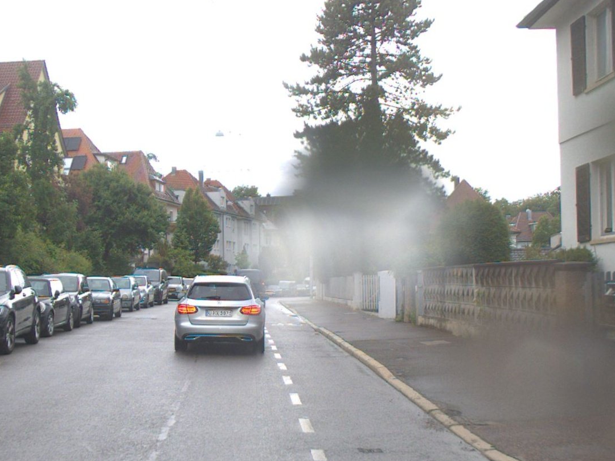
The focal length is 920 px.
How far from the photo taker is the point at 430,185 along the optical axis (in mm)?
48159

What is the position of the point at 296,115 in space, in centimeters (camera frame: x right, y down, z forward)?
(-57, -545, 4607)

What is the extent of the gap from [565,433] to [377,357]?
7759 millimetres

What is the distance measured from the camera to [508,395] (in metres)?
11.0

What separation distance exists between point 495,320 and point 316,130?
89.7 ft

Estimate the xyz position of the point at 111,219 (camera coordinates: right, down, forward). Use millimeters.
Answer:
(-13443, -716, 62427)

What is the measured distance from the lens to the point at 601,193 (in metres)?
20.4

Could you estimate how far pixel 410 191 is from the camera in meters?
50.0

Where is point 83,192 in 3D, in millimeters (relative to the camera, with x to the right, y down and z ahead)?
(-15617, -2557, 63712)

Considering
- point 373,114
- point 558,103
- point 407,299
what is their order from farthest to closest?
point 373,114 → point 407,299 → point 558,103

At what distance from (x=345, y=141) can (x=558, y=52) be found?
21.4m

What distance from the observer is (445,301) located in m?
21.8

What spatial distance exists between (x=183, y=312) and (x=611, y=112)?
380 inches

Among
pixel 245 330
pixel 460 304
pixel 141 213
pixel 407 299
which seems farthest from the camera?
pixel 141 213

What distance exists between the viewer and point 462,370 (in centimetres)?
1355

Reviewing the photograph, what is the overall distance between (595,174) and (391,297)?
12078 mm

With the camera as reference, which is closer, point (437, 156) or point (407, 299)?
point (407, 299)

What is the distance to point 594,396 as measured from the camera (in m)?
10.4

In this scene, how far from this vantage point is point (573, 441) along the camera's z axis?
7.92 meters

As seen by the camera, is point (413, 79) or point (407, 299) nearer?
point (407, 299)

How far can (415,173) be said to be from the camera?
48.3 m

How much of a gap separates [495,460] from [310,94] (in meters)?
39.1

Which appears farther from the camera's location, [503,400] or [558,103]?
[558,103]
